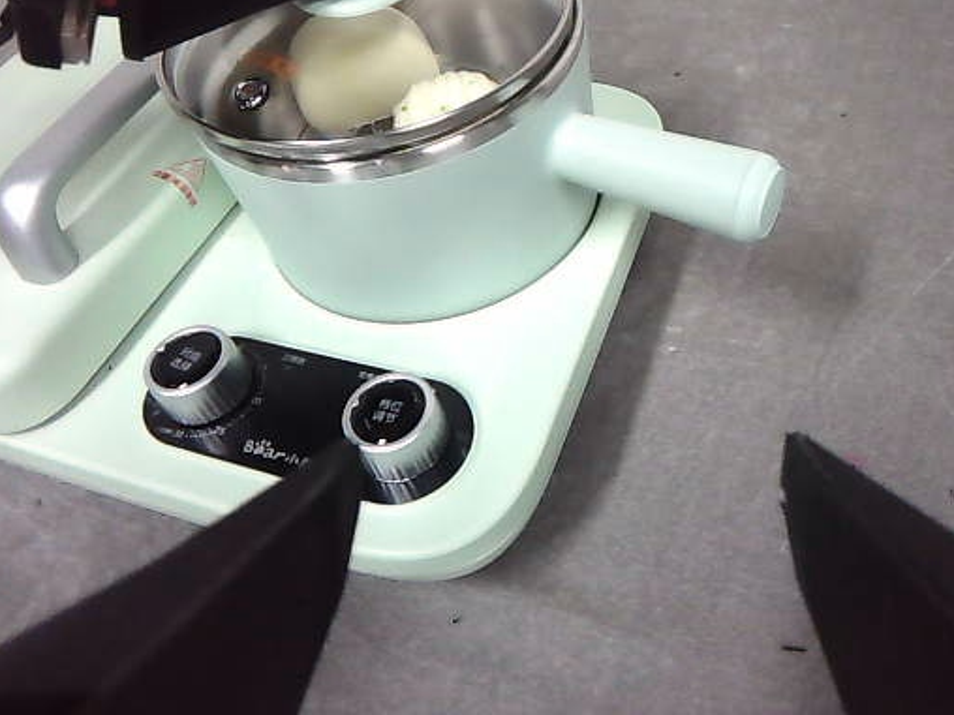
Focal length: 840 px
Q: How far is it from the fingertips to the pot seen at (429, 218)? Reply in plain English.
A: Straight-line range from the fingertips to the pot seen at (429, 218): 7 inches.
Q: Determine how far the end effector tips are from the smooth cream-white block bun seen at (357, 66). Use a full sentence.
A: The gap from the gripper tips to the smooth cream-white block bun seen at (357, 66) is around 11 inches.
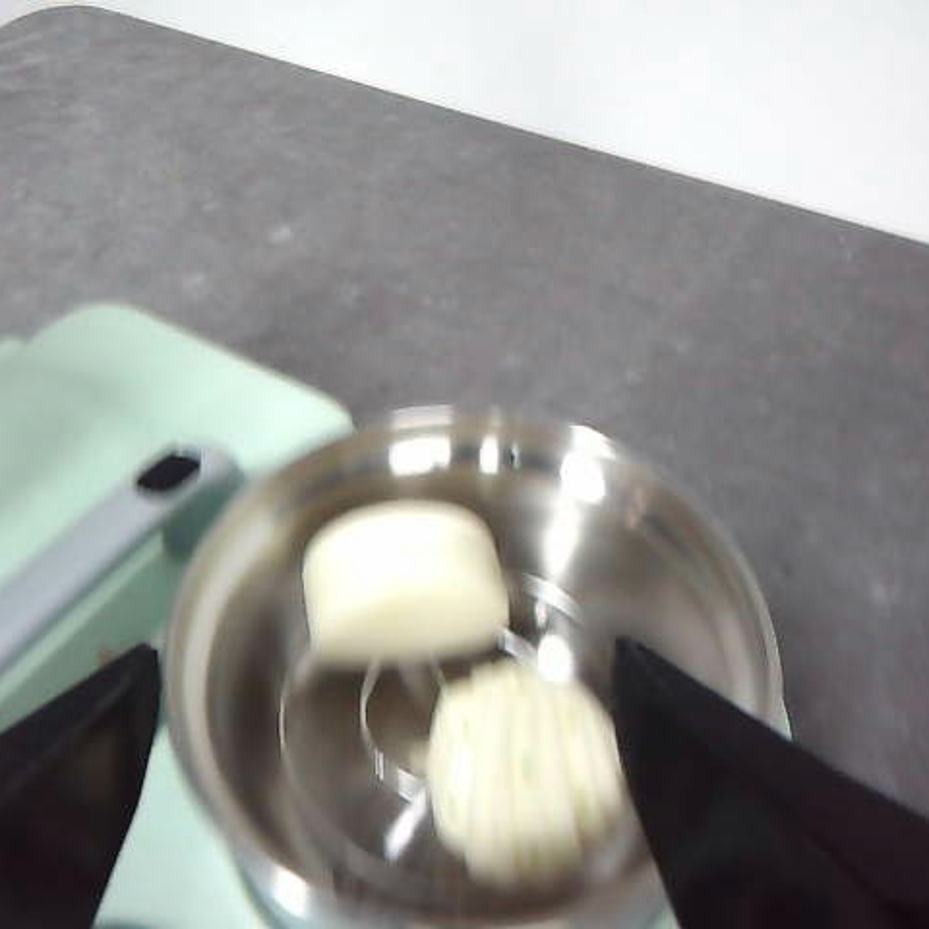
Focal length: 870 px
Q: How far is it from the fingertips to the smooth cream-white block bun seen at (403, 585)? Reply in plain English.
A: Straight-line range from the fingertips to the smooth cream-white block bun seen at (403, 585): 5 inches.
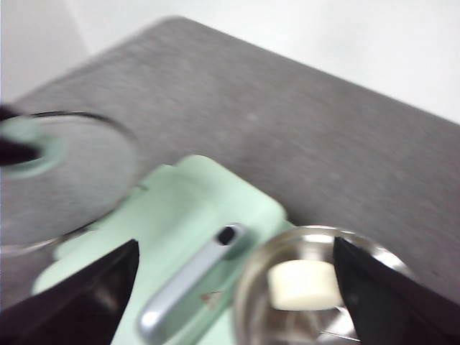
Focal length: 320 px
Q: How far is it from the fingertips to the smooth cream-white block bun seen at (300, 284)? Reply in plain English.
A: Straight-line range from the fingertips to the smooth cream-white block bun seen at (300, 284): 7 inches.
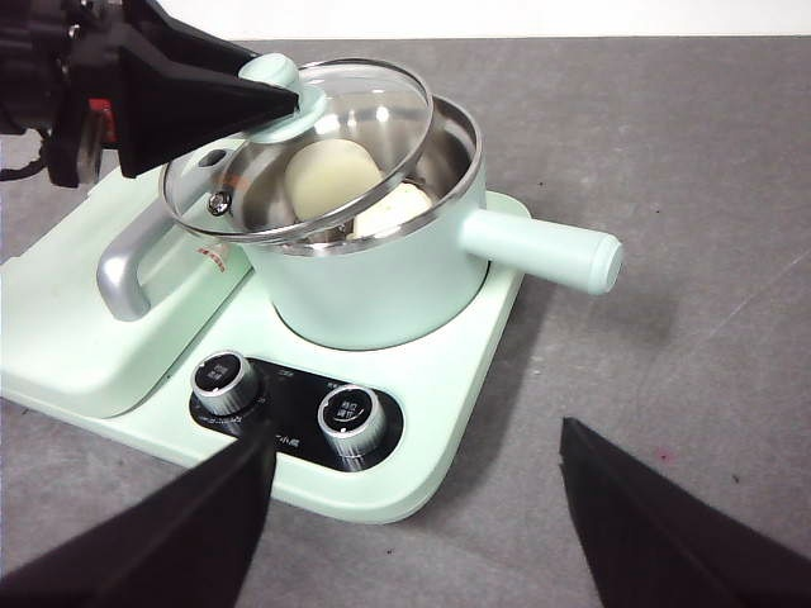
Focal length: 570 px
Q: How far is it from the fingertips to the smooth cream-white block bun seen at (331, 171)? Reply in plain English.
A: Straight-line range from the fingertips to the smooth cream-white block bun seen at (331, 171): 11 inches.
